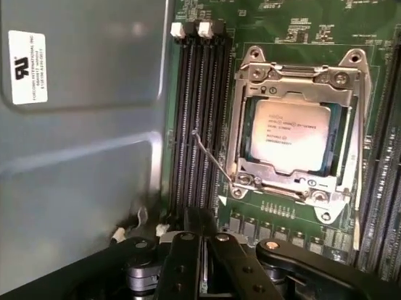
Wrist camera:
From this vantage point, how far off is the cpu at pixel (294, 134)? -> Approximately 169 millimeters
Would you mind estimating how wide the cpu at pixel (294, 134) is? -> Approximately 43 millimeters
